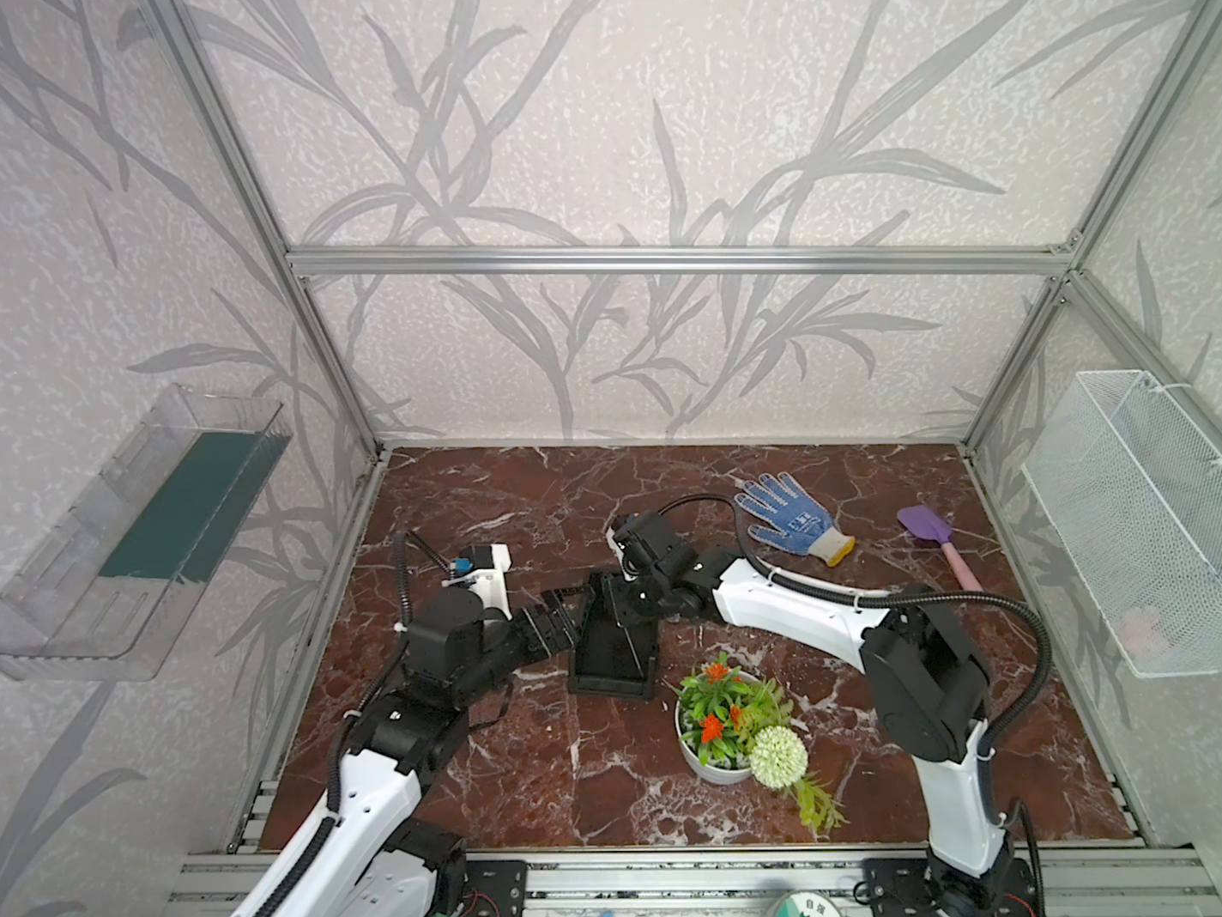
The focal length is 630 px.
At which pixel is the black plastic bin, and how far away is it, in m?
(614, 655), 0.967 m
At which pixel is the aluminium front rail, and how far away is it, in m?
(568, 879), 0.773 m
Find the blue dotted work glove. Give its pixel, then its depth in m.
(801, 525), 1.108 m
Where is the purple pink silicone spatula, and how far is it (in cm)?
(921, 519), 111.2 cm
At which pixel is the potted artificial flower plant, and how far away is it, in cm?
(731, 731), 72.4 cm
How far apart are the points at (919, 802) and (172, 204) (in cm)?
119.6
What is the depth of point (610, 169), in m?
0.884
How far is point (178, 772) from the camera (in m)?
0.773
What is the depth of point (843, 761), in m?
0.859
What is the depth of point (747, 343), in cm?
111.7
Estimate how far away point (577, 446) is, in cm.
125.1
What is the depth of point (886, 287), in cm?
103.3
